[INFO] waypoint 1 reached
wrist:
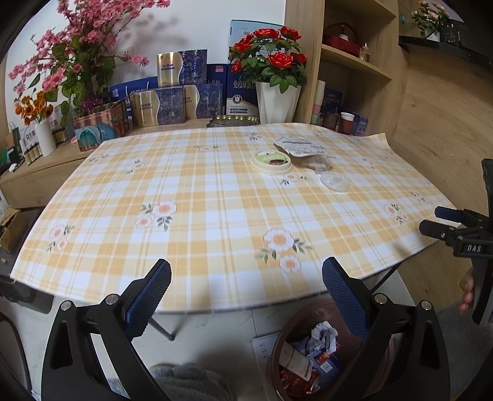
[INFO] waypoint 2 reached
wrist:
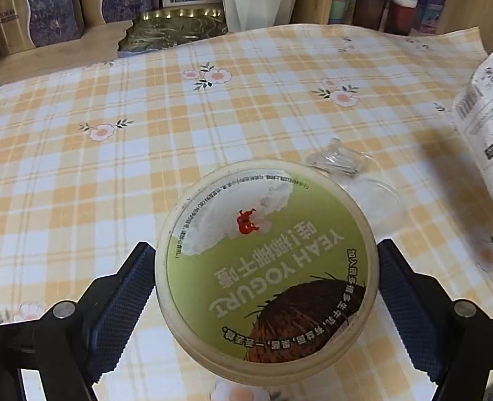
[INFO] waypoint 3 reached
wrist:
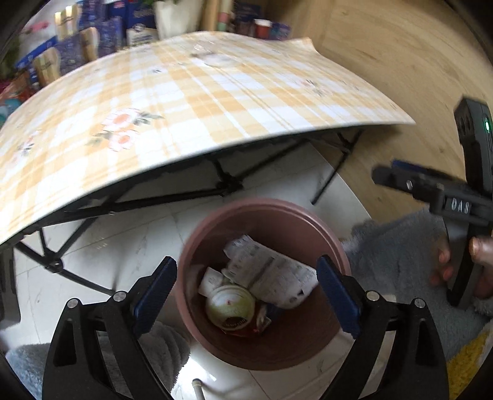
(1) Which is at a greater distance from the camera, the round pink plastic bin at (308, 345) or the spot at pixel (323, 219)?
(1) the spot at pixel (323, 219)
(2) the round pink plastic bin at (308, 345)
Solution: 1
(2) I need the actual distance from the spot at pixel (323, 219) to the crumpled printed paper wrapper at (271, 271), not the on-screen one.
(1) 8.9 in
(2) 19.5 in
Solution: 2
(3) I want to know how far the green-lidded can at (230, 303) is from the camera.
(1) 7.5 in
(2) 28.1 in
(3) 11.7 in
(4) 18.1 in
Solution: 3
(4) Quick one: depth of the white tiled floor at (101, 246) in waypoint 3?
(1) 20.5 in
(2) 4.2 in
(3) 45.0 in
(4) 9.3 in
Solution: 1
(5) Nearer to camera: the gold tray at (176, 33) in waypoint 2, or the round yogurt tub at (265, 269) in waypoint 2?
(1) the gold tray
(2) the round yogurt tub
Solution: 2
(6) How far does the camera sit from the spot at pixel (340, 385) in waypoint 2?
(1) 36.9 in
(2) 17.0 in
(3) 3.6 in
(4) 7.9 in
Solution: 4
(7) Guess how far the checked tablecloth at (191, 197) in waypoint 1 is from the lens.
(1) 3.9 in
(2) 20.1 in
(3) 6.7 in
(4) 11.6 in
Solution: 4
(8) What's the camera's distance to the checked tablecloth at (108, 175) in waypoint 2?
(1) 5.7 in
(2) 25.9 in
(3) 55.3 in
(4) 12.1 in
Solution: 4
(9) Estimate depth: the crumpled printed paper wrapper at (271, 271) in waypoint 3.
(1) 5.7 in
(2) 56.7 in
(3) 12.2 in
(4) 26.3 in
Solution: 3
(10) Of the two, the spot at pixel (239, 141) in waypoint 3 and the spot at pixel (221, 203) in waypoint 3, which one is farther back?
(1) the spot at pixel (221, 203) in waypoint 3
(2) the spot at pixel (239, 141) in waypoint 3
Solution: 1
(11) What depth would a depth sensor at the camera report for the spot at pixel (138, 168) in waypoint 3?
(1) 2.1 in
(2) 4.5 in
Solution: 2
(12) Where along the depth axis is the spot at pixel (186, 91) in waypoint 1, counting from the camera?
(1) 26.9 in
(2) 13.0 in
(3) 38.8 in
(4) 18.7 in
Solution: 1
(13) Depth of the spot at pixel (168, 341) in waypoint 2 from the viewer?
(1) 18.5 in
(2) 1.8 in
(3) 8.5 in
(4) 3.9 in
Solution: 3
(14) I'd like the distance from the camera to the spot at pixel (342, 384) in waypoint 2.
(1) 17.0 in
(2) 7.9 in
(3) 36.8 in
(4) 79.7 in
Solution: 2
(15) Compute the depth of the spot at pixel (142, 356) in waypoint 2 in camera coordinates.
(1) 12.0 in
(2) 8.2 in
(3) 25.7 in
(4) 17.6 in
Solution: 2
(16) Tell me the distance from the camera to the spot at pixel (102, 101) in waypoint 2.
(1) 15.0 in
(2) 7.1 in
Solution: 1
